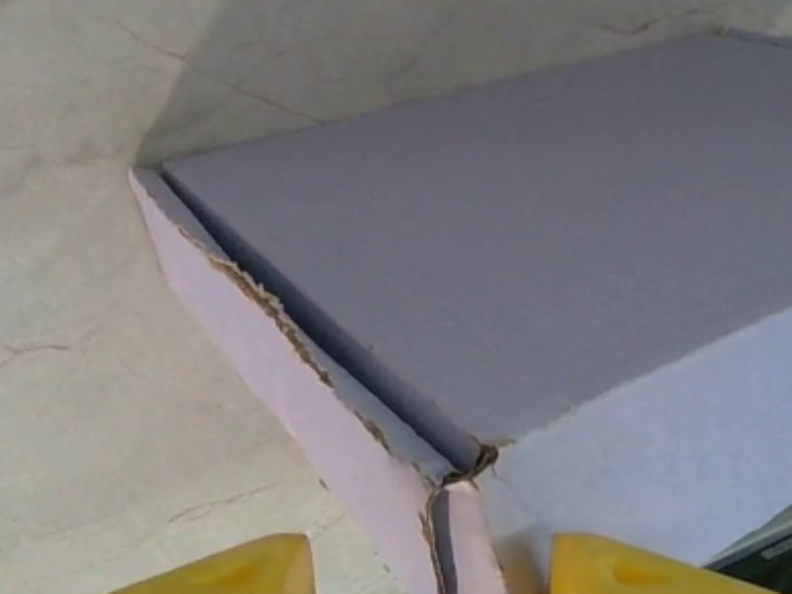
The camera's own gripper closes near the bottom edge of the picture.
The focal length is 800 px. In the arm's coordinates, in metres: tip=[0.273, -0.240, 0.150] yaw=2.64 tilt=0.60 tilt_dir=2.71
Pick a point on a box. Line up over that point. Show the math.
Box: at (623, 294)
Going straight down, the gripper lands at: (390, 533)
Gap right in the image ≈ 0.043 m
Gap up in the image ≈ 0.019 m
Image right, in the arm's axes = (cos(yaw), sin(yaw)) = (cos(2.64), sin(2.64)) = (-0.877, 0.481)
Image up, in the arm's axes = (-sin(yaw), cos(yaw)) = (-0.481, -0.877)
Move = gap right · image right + gap up · image up = 0.043 · (-0.877, 0.481) + 0.019 · (-0.481, -0.877) = (-0.047, 0.004) m
New position = tip + move = (0.273, -0.240) + (-0.047, 0.004) = (0.226, -0.236) m
Length of the move = √((-0.047)² + 0.004²) = 0.047 m
Lined up before moving (within 0.02 m)? 0.047 ≥ 0.02, so no
